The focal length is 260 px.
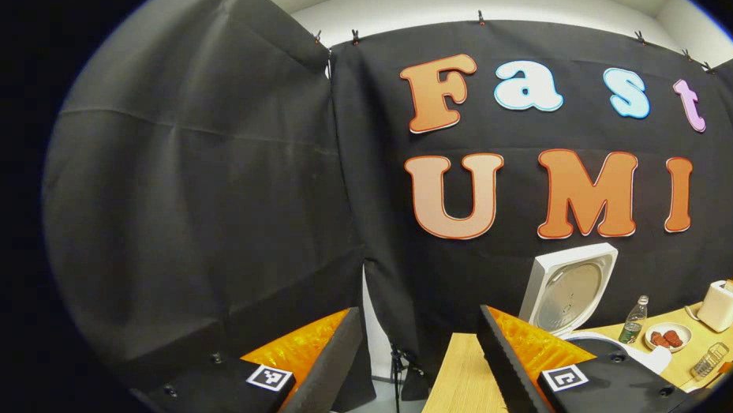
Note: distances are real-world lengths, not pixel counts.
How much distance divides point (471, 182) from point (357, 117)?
21.12 inches

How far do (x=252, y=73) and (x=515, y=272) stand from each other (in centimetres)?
105.6

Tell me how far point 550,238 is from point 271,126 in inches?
35.62

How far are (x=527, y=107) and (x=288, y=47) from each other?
845mm

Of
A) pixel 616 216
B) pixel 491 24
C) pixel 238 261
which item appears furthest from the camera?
pixel 491 24

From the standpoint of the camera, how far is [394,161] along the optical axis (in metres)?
0.92

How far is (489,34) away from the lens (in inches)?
25.88

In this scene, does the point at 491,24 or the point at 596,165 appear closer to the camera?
the point at 596,165

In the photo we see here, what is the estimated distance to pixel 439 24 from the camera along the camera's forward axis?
754 mm

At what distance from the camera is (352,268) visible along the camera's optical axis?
864mm

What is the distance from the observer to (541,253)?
0.64 m

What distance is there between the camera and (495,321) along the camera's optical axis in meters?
0.11

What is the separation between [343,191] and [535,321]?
778 mm

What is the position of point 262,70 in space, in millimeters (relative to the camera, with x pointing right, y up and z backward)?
(-324, 434, -587)

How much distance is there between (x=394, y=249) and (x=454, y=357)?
50.9 cm

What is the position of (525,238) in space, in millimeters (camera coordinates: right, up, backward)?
(495, -118, -671)

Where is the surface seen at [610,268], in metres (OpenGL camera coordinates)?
(0.506, -0.156, -0.330)

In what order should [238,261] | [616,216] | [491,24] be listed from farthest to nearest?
[491,24] > [616,216] > [238,261]

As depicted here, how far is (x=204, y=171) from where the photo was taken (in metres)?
0.42

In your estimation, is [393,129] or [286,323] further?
[393,129]

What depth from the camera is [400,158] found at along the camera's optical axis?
89.5 cm

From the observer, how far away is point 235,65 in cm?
48.8

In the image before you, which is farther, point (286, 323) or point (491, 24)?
point (491, 24)
